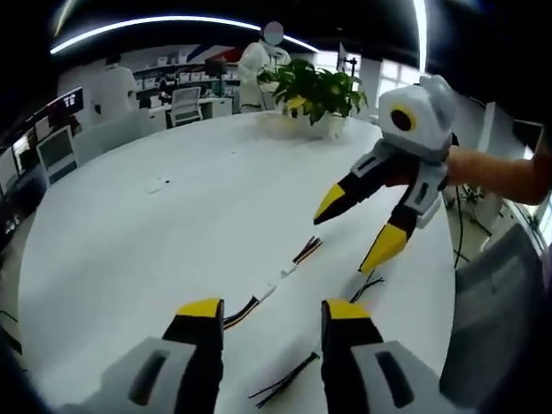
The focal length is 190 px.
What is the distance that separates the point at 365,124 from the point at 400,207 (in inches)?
62.87

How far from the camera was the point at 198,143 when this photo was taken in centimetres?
58.9

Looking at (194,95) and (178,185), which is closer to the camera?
(178,185)

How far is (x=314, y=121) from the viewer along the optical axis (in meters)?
0.611

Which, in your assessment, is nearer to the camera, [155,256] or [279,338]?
[279,338]

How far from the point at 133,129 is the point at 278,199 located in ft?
2.905

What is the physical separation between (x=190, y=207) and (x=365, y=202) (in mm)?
339

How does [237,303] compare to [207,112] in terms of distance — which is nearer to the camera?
[237,303]

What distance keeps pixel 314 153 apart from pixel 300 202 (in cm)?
28.0

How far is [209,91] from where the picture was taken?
3.621 meters

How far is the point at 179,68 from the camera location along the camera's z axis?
3564 millimetres

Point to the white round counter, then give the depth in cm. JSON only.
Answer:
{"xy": [127, 252], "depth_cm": 20.6}

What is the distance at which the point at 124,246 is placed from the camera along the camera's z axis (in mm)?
213

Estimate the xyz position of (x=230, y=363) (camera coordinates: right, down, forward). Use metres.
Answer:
(-0.042, 0.142, 0.124)

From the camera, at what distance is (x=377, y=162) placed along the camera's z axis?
0.179m

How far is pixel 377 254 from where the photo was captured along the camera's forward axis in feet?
0.439

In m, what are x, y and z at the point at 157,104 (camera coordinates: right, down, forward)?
(-2.833, -2.501, 3.324)

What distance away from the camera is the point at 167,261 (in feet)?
0.682
